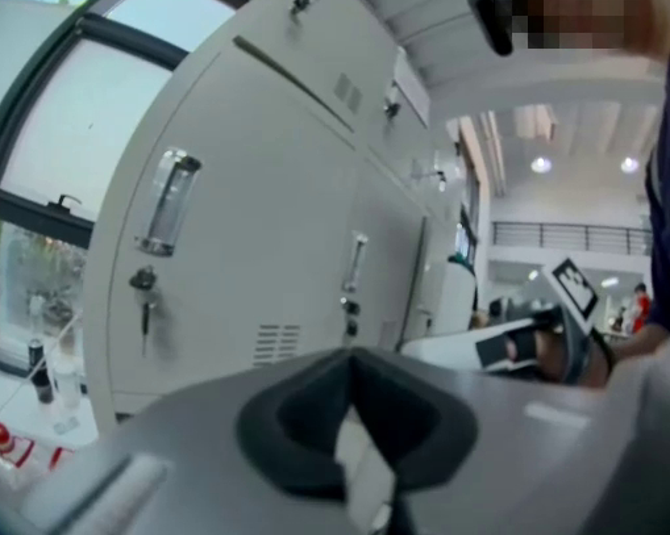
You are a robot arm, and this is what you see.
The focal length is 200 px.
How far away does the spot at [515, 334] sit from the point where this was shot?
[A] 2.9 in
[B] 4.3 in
B
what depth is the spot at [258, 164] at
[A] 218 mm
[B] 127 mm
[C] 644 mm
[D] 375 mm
A
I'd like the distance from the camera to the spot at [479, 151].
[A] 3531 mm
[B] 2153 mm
A
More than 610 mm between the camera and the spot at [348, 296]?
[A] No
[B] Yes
A
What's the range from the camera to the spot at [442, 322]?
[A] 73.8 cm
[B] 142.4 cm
A
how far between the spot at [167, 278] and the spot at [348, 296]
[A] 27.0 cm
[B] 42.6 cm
A
